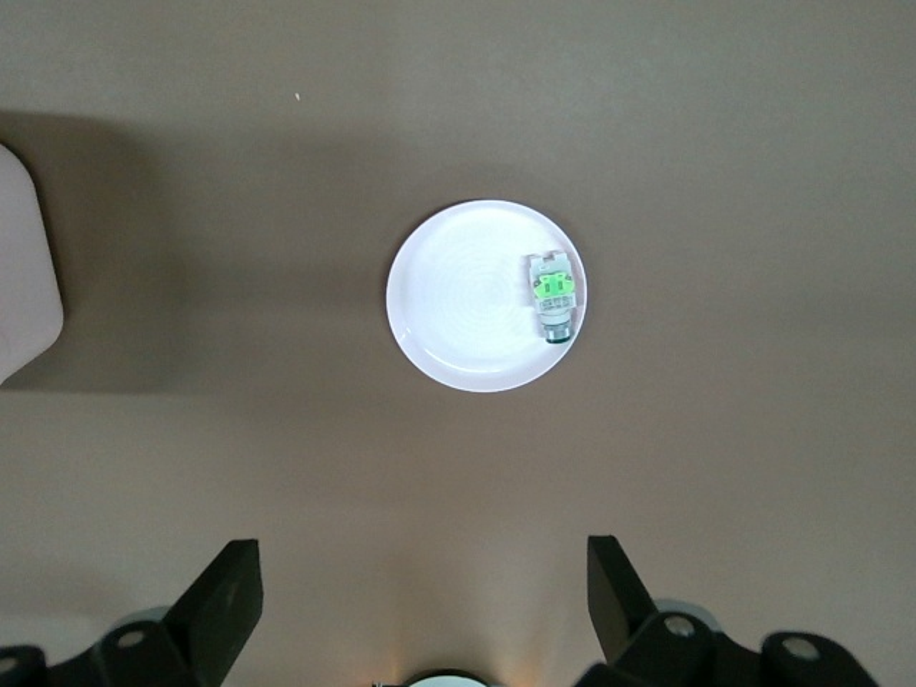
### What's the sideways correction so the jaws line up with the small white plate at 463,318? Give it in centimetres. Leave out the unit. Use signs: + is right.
1.6

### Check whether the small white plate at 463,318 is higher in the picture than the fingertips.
yes

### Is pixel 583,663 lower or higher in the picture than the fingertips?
lower

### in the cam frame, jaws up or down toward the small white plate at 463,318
up

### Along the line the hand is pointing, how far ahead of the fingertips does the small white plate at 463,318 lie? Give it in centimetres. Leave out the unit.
37.2

